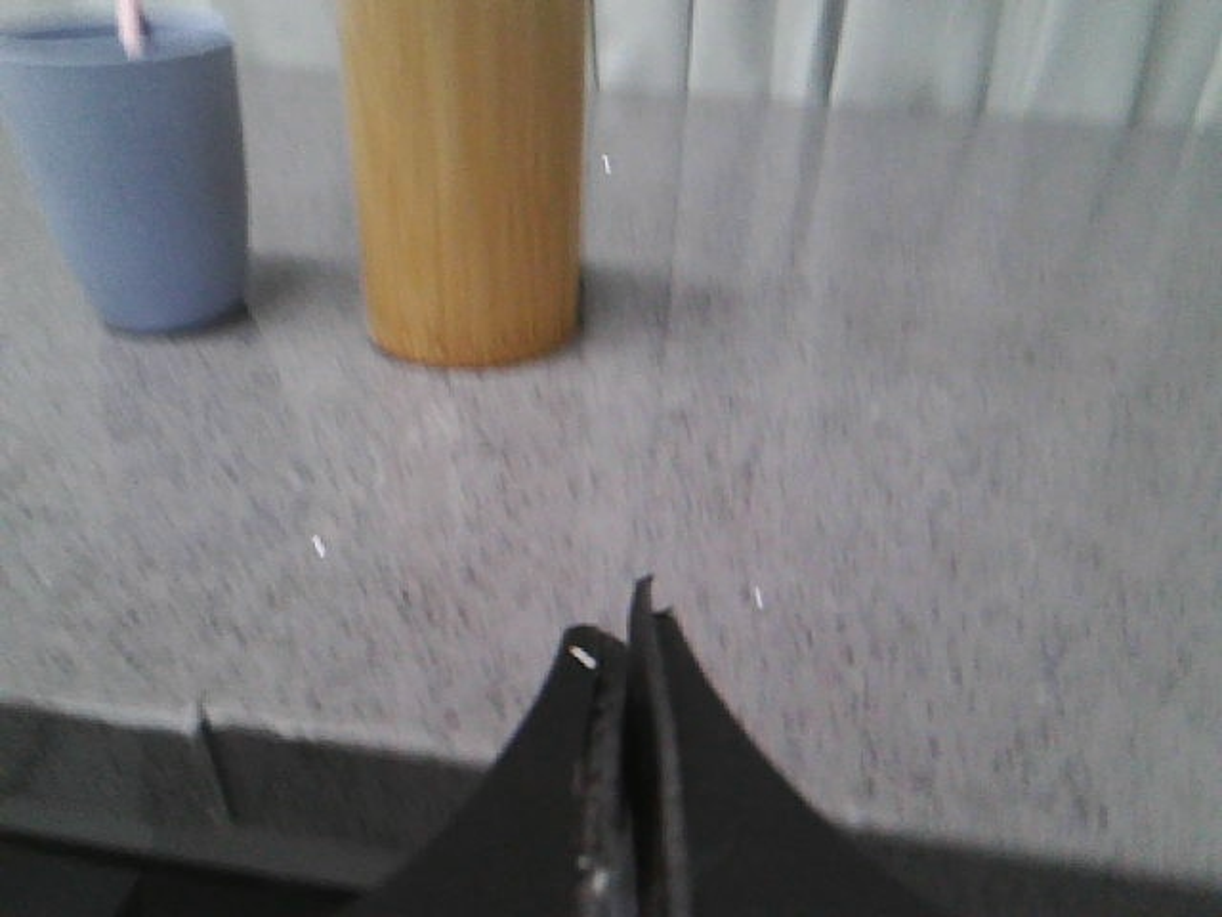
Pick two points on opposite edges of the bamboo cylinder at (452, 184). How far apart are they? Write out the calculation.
Actual size ≈ 7.4 cm
Edges: (356, 184), (581, 184)
Size in pixels = 581 - 356 = 225 px
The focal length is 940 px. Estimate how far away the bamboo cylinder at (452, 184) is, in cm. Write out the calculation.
Depth = focal length × actual size / size in pixels = 940 × 7.4 / 225 = 30.9 cm
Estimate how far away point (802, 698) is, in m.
0.209
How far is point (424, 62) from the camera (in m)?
0.275
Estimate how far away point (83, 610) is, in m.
0.226
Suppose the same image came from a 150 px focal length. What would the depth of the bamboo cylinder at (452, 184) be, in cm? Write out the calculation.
Depth = focal length × actual size / size in pixels = 150 × 7.4 / 225 = 4.9 cm
